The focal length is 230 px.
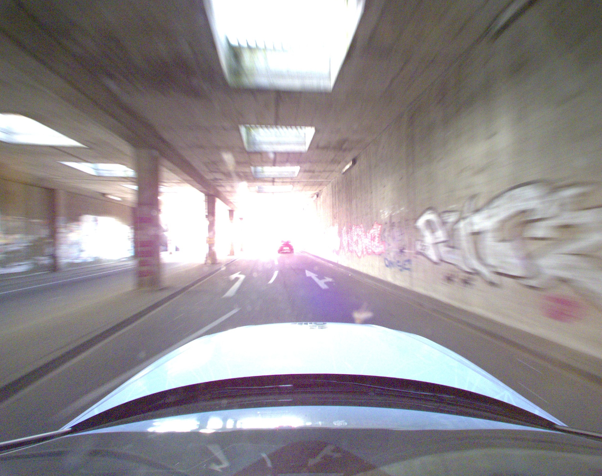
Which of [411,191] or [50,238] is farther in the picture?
[50,238]

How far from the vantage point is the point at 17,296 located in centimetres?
718

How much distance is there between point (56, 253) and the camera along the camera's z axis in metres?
12.3

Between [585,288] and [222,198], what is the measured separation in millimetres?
16409

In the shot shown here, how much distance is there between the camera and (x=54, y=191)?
12284 mm

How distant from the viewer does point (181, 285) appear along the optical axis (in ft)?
24.0

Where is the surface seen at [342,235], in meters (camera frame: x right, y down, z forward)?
(2.00, -0.07, 11.94)

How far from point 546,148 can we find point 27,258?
1876cm

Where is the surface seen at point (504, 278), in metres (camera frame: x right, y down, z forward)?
(3.28, 0.67, 3.71)

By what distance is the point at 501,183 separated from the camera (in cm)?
370

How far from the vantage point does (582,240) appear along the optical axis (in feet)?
9.07

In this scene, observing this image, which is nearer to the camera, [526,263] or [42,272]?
[526,263]

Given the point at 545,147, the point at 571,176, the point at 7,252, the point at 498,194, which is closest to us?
the point at 571,176

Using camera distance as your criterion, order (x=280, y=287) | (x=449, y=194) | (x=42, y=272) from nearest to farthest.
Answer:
1. (x=449, y=194)
2. (x=280, y=287)
3. (x=42, y=272)

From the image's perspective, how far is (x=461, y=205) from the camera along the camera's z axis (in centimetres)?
451

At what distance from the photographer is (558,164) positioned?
2.98 metres

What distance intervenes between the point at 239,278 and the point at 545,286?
28.1 feet

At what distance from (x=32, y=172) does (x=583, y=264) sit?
18038 mm

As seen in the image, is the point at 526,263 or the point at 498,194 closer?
the point at 526,263

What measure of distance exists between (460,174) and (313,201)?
15.1m

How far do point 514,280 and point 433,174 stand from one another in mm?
2749

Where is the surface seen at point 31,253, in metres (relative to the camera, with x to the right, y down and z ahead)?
(-13.60, 0.82, 11.17)

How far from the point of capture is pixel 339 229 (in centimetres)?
1255
